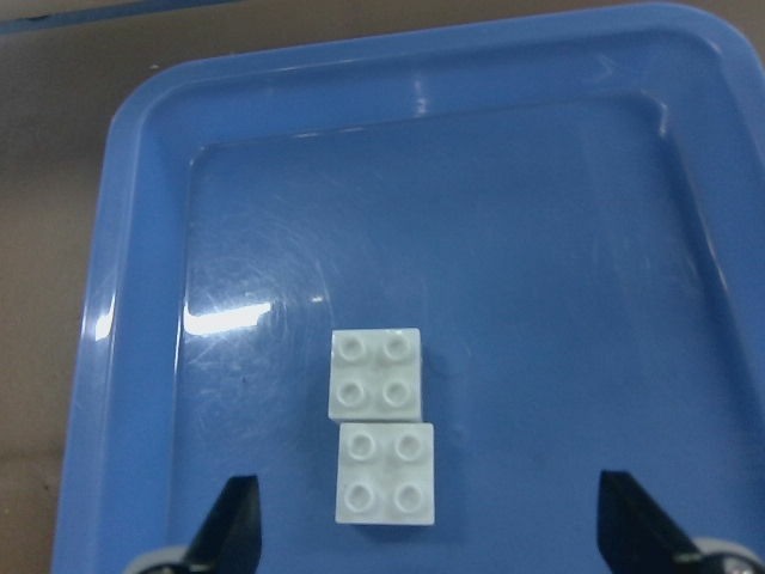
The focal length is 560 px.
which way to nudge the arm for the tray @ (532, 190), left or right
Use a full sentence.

To grasp the tray @ (532, 190), the jaws have to slide right.

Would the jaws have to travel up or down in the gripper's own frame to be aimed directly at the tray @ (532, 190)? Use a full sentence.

To aim directly at the tray @ (532, 190), the end effector must shift, in its own frame, up.

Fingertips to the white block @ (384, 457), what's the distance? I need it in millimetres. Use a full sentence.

The straight-line distance between the gripper tips and the white block @ (384, 457) is 28 mm.

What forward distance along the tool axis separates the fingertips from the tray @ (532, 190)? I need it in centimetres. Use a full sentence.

Only counting the approach direction, the tray @ (532, 190) is forward of the fingertip plane by 8.8 cm.

